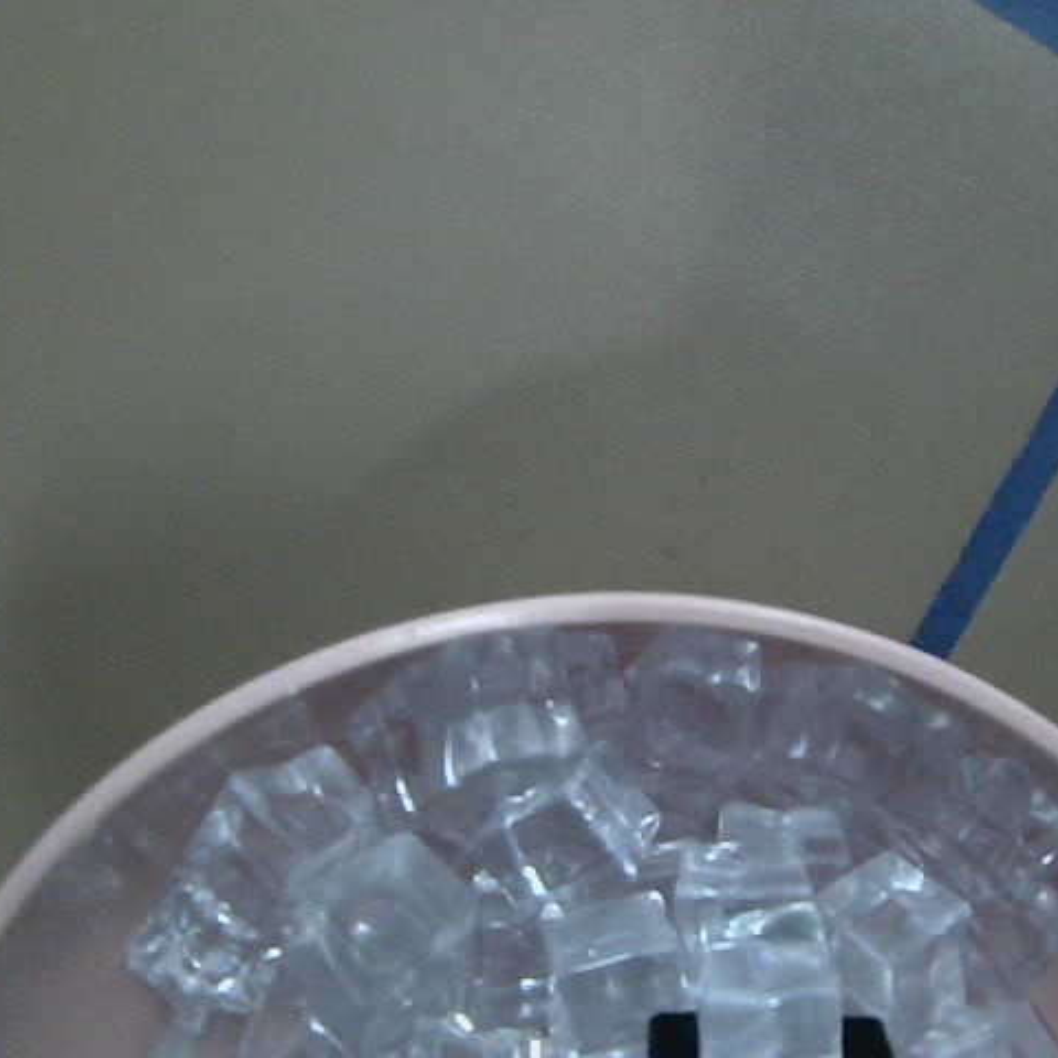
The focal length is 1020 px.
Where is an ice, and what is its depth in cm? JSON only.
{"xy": [616, 948], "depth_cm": 17.0}
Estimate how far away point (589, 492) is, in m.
0.224
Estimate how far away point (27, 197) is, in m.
0.211
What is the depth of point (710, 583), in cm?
22.8
